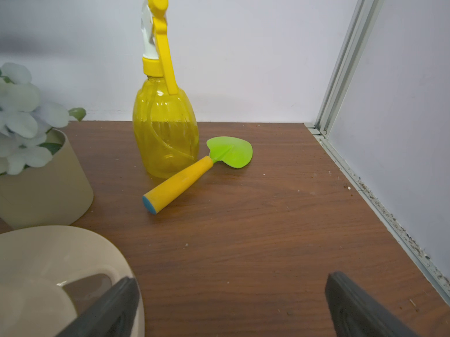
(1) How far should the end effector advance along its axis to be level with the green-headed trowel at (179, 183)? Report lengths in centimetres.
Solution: 15.4
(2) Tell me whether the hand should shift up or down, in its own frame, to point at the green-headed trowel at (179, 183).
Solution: down
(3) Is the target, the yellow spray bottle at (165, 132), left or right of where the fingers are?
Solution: left
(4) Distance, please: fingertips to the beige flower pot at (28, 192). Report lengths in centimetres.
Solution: 20.3
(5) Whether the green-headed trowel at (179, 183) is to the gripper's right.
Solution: No.
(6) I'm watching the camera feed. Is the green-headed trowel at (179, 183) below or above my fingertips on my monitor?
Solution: Above.
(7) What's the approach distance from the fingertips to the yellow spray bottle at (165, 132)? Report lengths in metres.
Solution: 0.171
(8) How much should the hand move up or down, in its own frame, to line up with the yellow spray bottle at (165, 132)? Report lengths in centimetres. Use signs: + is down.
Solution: -2.5
